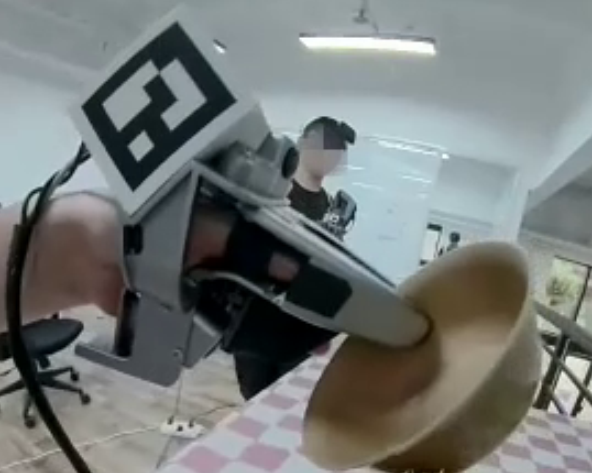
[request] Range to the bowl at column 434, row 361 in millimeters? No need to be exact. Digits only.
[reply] 148
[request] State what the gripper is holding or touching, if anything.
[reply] The gripper is holding a tan bowl, which is tilted on its side.
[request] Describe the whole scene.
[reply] A hand-held grey gripper with a black-and-white square marker on it holds a tan bowl near a table with a pink and white checked cover. A person in dark clothing stands behind it in a bright, white-walled room. A ceiling light is on overhead, and an office chair is on the wood-look floor at the left.
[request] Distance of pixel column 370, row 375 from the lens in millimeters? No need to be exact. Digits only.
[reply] 159
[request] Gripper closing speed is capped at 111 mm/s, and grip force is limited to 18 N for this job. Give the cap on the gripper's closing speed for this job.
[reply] 111 mm/s
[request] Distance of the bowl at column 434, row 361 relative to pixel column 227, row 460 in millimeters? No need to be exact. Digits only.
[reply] 575
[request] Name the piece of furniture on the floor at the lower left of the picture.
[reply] A black office chair
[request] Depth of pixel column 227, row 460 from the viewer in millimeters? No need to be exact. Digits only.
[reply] 557
